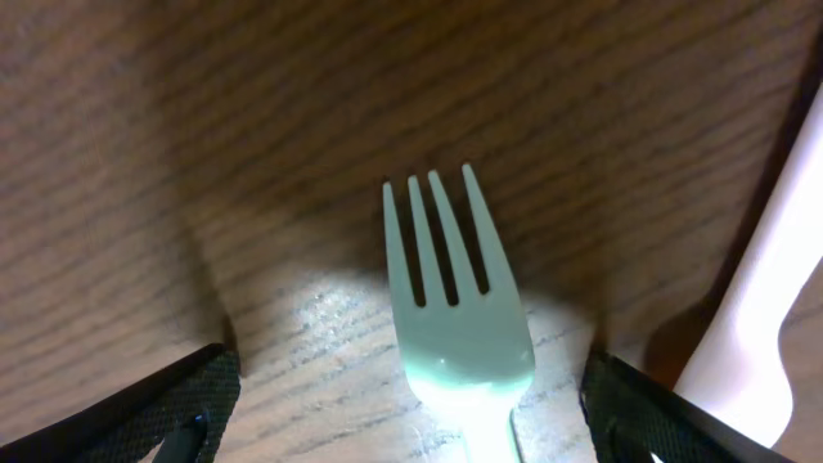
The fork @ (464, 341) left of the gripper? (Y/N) N
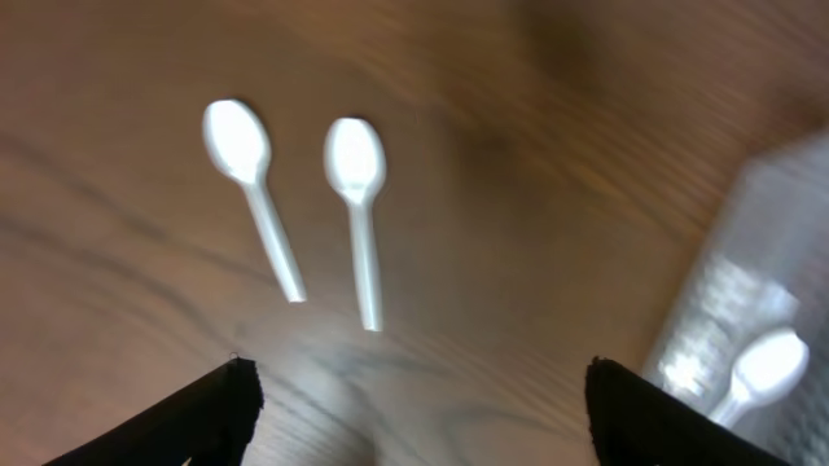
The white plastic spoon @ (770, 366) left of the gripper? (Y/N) N
